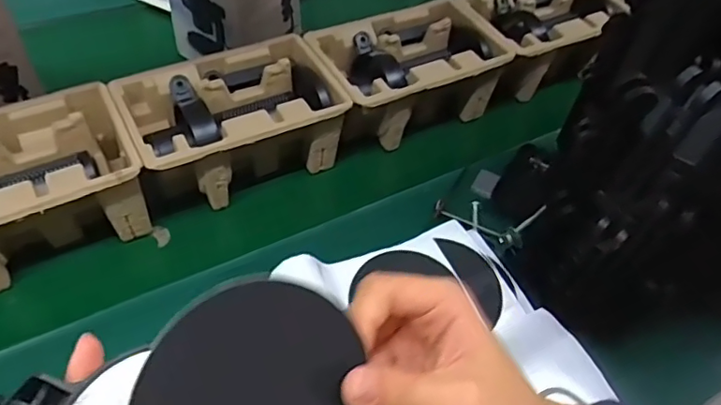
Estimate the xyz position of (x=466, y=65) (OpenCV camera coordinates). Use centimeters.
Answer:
(12.5, -16.1, 64.3)

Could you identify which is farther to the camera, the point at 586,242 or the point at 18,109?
the point at 18,109

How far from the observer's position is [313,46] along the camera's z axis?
2.112 ft

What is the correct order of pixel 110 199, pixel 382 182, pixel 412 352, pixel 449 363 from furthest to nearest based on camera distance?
pixel 382 182, pixel 110 199, pixel 412 352, pixel 449 363

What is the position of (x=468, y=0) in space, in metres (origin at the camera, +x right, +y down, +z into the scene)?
(0.145, -0.270, 0.731)

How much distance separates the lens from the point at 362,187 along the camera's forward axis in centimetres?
72.8

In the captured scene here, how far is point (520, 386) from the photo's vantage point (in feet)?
0.83

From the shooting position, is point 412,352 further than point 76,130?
No

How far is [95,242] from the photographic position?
0.57 metres

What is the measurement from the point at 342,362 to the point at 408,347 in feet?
0.18

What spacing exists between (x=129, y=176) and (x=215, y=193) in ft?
0.34

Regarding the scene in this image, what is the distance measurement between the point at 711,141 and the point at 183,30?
0.64 meters

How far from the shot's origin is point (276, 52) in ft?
2.12

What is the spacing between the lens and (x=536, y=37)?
27.76 inches

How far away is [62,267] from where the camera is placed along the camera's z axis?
568mm

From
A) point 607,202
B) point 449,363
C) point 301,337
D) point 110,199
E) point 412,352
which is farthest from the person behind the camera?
point 110,199

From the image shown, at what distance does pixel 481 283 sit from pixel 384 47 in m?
0.34

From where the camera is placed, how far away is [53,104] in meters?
0.56

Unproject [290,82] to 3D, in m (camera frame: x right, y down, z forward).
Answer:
(-0.082, -0.140, 0.641)

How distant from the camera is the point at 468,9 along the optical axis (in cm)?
71.4

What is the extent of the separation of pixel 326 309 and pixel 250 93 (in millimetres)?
458

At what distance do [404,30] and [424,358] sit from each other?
0.54 metres

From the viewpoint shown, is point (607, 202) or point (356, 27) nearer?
point (607, 202)
